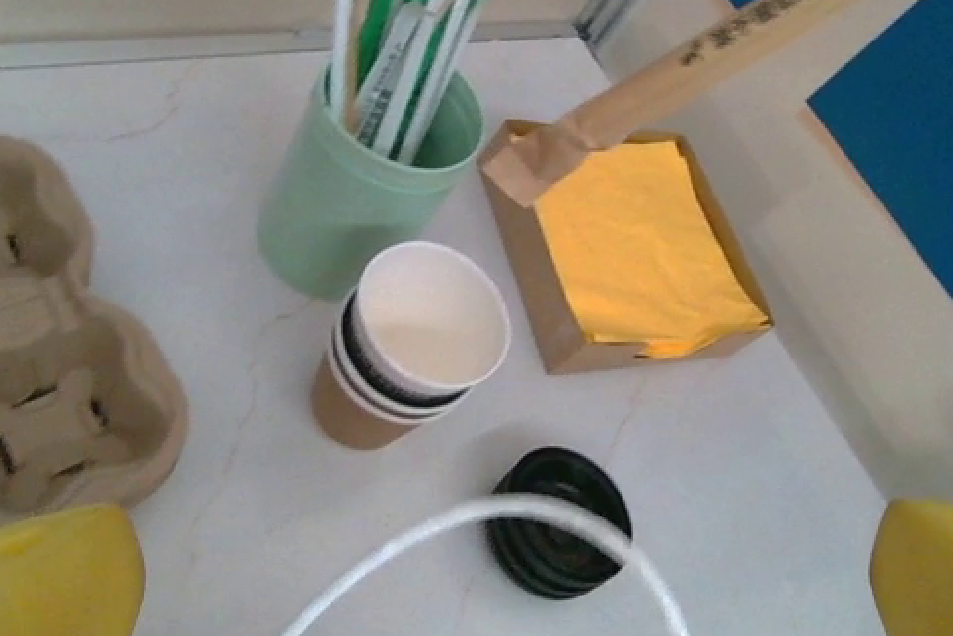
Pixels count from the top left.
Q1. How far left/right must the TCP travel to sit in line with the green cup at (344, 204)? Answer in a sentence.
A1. Measured left/right from the fingertips, the green cup at (344, 204) sits 0.092 metres left.

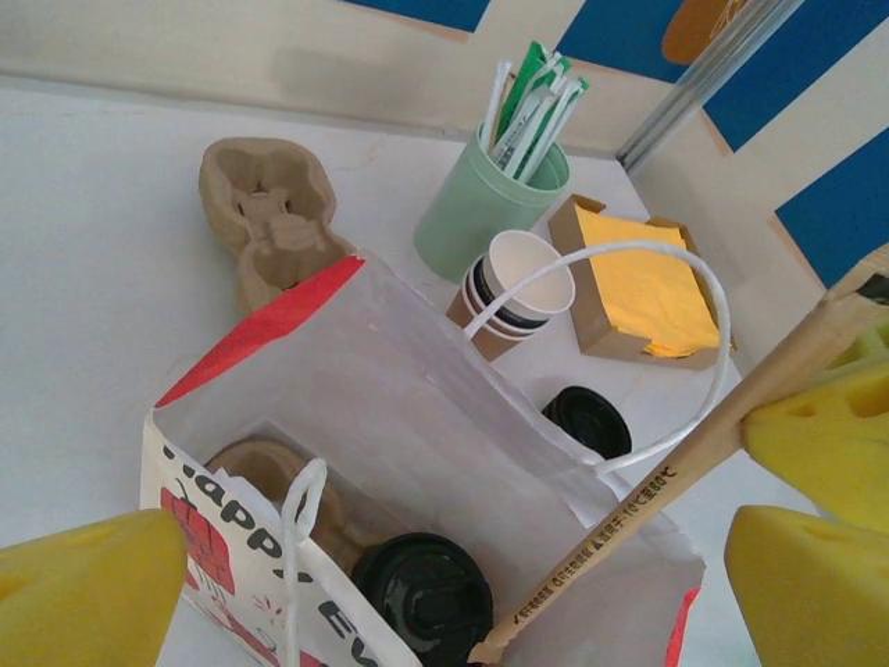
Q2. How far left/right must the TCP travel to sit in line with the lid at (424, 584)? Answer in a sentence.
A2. Measured left/right from the fingertips, the lid at (424, 584) sits 0.015 metres left.

